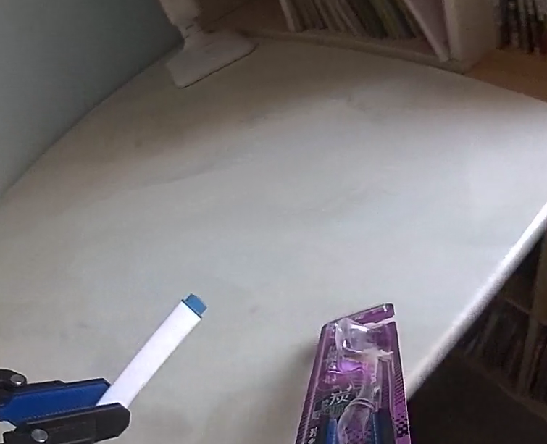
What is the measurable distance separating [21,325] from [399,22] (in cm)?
50.2

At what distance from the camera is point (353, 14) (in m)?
0.491

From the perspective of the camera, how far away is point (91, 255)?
40.3 cm

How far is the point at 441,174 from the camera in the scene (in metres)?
0.303

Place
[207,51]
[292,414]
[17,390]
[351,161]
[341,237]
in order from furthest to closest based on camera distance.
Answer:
[207,51] → [351,161] → [341,237] → [292,414] → [17,390]

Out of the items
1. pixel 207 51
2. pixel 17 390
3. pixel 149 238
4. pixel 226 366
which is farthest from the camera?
pixel 207 51

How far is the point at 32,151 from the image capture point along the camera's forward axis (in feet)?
2.196

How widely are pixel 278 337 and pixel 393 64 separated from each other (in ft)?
1.041

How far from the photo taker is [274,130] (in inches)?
16.42

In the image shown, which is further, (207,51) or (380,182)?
(207,51)

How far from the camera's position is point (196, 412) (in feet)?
0.810

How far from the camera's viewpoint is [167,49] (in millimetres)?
750

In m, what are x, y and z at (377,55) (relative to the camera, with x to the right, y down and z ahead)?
(0.105, -0.188, 0.460)

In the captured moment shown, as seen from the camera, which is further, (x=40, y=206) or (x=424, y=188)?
(x=40, y=206)

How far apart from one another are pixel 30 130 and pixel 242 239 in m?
0.536

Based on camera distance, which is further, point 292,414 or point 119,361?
point 119,361

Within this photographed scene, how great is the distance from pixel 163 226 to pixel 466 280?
254 millimetres

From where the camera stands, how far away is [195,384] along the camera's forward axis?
261mm

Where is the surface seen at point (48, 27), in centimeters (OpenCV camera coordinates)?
(-37.0, -32.8, 60.5)

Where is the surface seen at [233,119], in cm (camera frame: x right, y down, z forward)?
(-4.4, -11.0, 46.5)

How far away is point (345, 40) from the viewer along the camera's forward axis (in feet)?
1.668

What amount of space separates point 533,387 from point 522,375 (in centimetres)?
5.9

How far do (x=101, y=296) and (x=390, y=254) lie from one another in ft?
0.787
